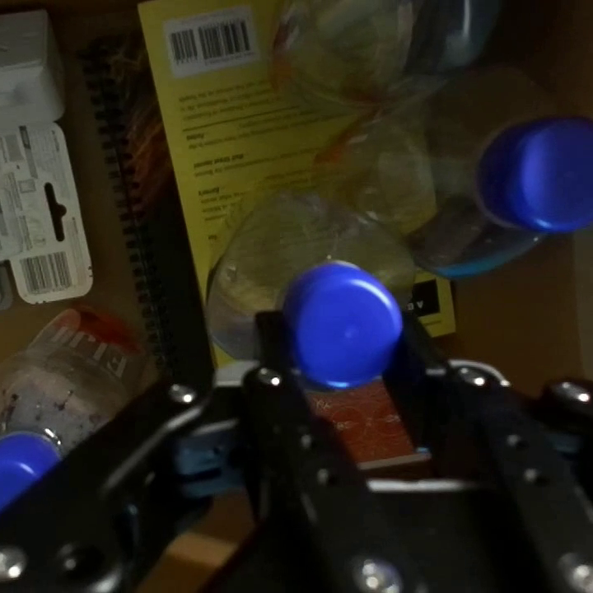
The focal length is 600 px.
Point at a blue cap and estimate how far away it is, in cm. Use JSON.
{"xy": [551, 161], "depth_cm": 15.4}
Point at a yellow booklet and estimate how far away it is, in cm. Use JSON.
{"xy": [247, 138], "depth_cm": 32.8}
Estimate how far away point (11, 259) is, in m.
0.35
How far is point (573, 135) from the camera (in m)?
0.15
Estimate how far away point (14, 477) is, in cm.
20.4
